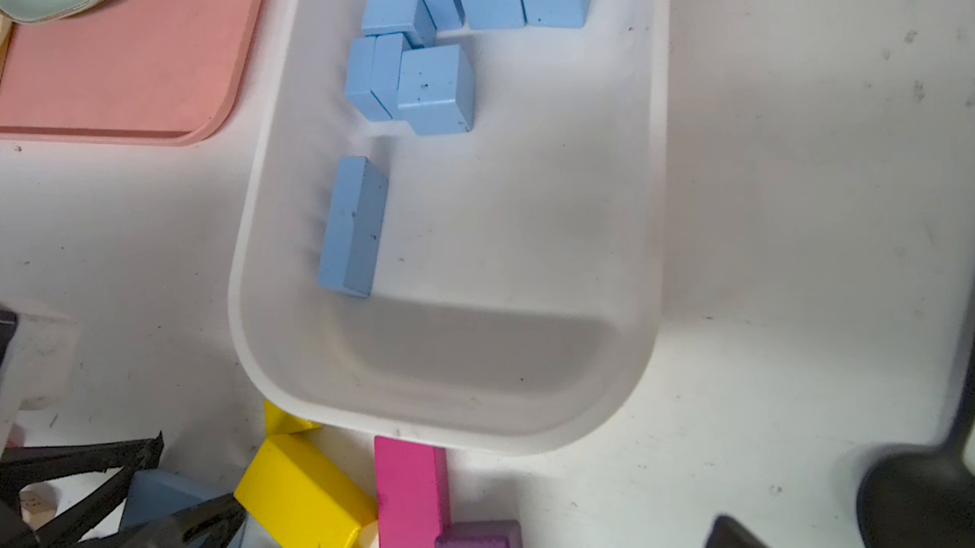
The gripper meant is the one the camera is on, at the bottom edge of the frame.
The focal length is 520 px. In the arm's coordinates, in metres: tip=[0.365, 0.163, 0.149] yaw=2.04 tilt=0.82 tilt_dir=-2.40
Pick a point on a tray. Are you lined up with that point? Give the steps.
Tray: at (524, 240)
Where the gripper would land, going straight down: (536, 480)
Error right in the picture ≈ 0.000 m
Error up in the picture ≈ 0.099 m
Picture right, in the arm's axes = (cos(yaw), sin(yaw)) = (cos(2.04), sin(2.04)) = (-0.452, 0.892)
Picture up, in the arm's axes = (-sin(yaw), cos(yaw)) = (-0.892, -0.452)
Move = error right · picture right + error up · picture up = 0.000 · (-0.452, 0.892) + 0.099 · (-0.892, -0.452) = (-0.088, -0.045) m
New position = tip + move = (0.365, 0.163) + (-0.088, -0.045) = (0.277, 0.118) m
Length of the move = √((-0.088)² + (-0.045)²) = 0.099 m
Lined up (within 0.02 m)? 0.099 ≥ 0.02, so no
